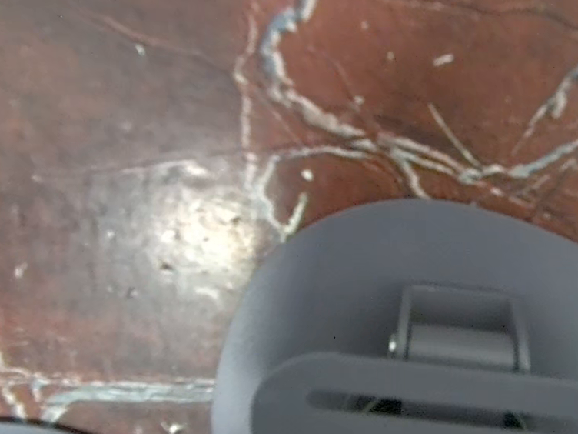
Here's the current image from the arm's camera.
**Question:** What's the depth of pixel (507, 116) in this frame?
[1] 4 cm
[2] 7 cm
**Answer:** 2

**Question:** What's the distance to pixel (223, 232) from the camera position?
[1] 9 cm
[2] 38 cm
[3] 80 cm
[4] 18 cm
**Answer:** 1

**Question:** Pixel (541, 34) vs pixel (76, 149): is the first one nearer the camera?
[1] No
[2] Yes
**Answer:** 2

**Question:** Find the depth of pixel (241, 175).
[1] 8 cm
[2] 5 cm
[3] 3 cm
[4] 14 cm
**Answer:** 1

